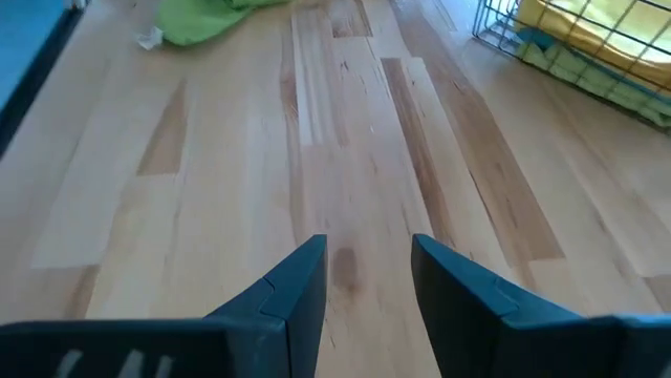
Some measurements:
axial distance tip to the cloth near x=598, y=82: 0.242 meters
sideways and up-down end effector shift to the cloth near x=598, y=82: 0.235 meters to the right, 0.039 meters up
